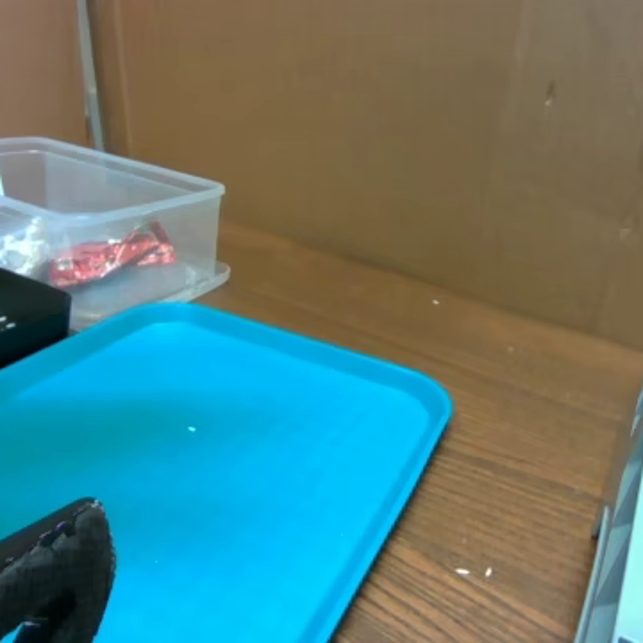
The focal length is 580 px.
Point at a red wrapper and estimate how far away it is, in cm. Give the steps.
Pixel: (91, 259)
Edge pixels: (51, 268), (168, 241)
Size in pixels = sqrt((168 - 51)^2 + (268 - 241)^2) = 120 px
Physical size ≈ 10.0 cm
Depth = focal length * physical size / size in pixels = 580 * 10.0 / 120 = 48.3 cm
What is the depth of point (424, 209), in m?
0.673
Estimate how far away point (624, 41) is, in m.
0.514
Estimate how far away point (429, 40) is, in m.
0.603
